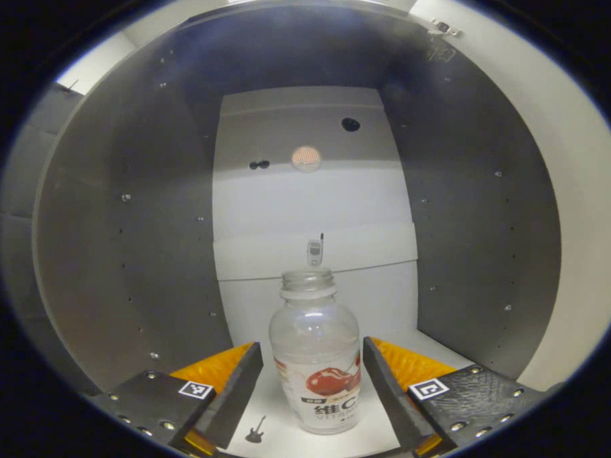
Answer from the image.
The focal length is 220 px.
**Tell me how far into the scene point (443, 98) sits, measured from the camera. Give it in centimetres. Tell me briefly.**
The z-distance from the camera to point (443, 98) is 19.8 cm.

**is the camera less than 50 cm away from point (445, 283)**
yes

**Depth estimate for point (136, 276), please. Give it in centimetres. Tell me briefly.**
In camera coordinates, point (136, 276) has a depth of 14.3 cm.

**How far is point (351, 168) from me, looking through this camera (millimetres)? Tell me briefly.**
The depth of point (351, 168) is 373 mm.

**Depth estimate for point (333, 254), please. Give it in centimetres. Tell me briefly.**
Looking through the camera, point (333, 254) is about 35.6 cm away.

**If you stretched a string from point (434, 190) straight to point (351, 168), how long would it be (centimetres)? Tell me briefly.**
In the real scene, point (434, 190) and point (351, 168) are separated by 15.6 cm, point to point.

